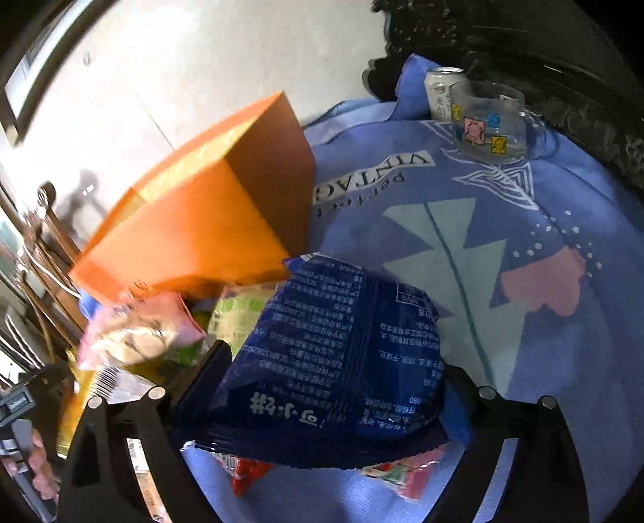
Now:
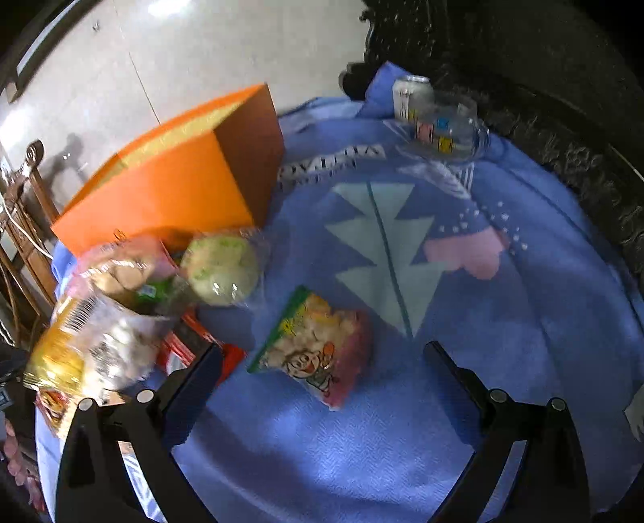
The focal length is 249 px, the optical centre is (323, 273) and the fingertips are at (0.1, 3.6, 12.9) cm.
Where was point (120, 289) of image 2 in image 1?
[140, 358]
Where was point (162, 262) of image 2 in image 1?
[185, 326]
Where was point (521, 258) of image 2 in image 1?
[598, 282]
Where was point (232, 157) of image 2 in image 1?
[256, 187]
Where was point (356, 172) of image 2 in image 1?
[406, 188]
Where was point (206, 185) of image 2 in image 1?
[229, 221]
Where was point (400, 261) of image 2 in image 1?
[478, 305]
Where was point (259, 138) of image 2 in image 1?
[284, 157]
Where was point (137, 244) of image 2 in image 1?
[153, 307]
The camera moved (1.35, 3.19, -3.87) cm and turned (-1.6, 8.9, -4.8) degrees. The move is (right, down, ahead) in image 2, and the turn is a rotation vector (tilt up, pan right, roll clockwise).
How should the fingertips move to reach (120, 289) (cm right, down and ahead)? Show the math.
Same point in image 1: (140, 358)
Lens distortion: too large to triangulate
Estimated depth: about 14.9 cm
Right of the camera: about -16.3 cm
Down from the camera: about 1.2 cm
From the fingertips = (right, down, depth) - fingertips = (-16.3, 1.2, 14.9) - (0.1, 3.6, 12.9) = (-16.4, -2.4, 2.0) cm
Between the fingers? no
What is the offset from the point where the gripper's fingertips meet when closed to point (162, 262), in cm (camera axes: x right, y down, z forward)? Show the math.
Same point in image 1: (185, 326)
Lens distortion: too large to triangulate
Estimated depth: about 17.0 cm
Right of the camera: about -13.0 cm
Down from the camera: about -1.0 cm
From the fingertips = (right, down, depth) - fingertips = (-13.0, -1.0, 17.0) - (0.1, 3.6, 12.9) = (-13.1, -4.6, 4.1) cm
Between the fingers? no
